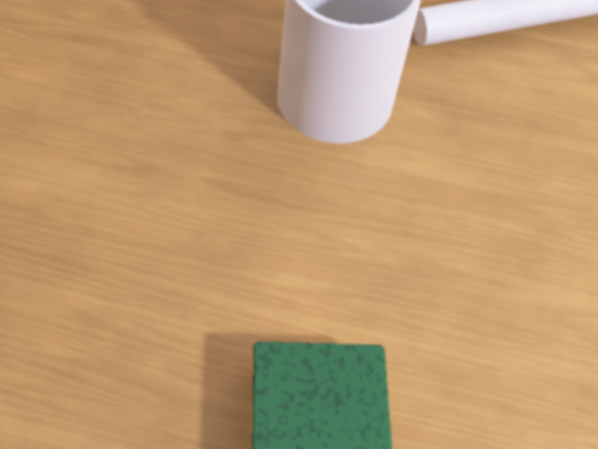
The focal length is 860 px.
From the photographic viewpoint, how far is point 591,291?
518 mm

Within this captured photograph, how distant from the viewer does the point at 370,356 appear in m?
0.451

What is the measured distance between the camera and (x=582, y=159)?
576 mm

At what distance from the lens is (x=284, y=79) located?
553 millimetres

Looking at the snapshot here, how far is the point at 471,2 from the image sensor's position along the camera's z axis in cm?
61.5

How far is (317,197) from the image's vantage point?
0.541m
